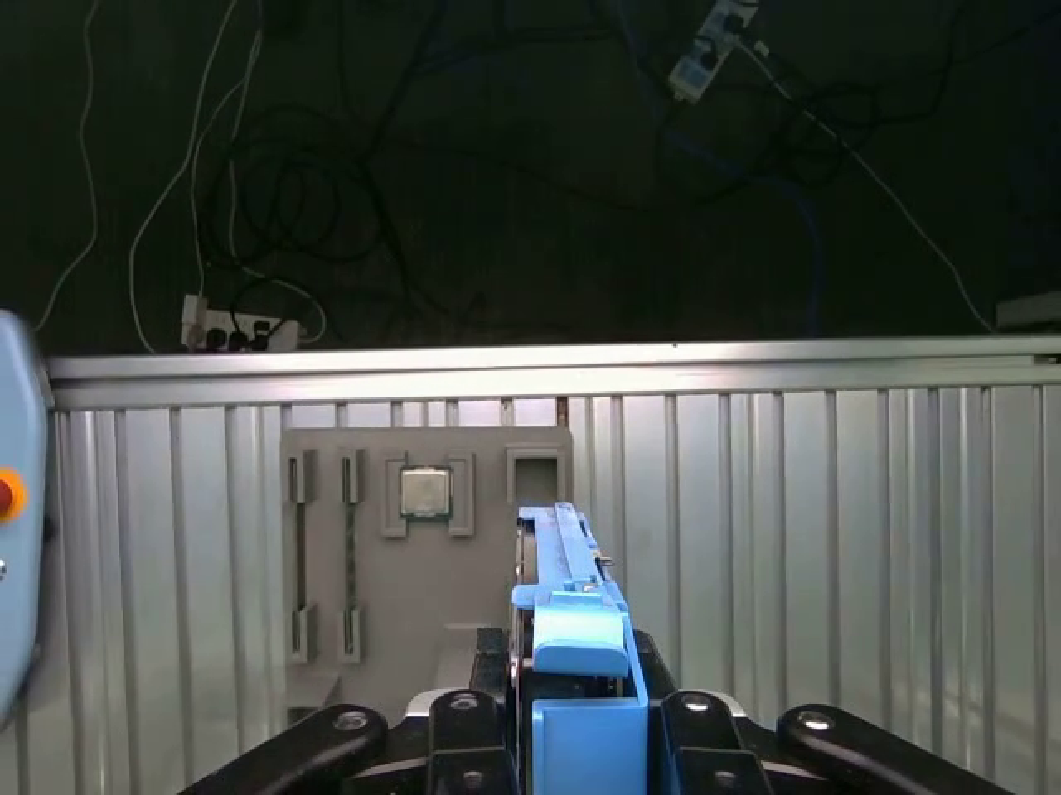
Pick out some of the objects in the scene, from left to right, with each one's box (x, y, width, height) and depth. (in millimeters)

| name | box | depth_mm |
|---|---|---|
| white power strip | [181, 295, 122, 58] | 1263 |
| silver metal square block | [401, 467, 52, 51] | 457 |
| white power strip | [668, 0, 90, 104] | 1306 |

